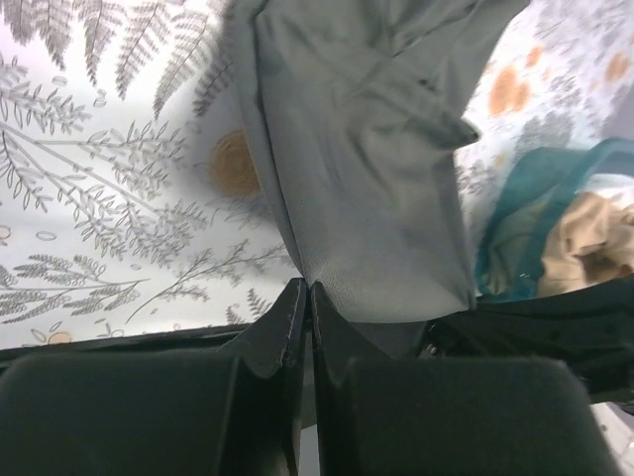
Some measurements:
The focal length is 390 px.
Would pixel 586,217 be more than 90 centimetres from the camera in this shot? No.
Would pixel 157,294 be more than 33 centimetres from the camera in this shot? No.
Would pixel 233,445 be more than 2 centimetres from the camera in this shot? Yes.
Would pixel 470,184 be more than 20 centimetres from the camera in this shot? Yes.
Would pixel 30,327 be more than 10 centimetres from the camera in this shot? Yes.
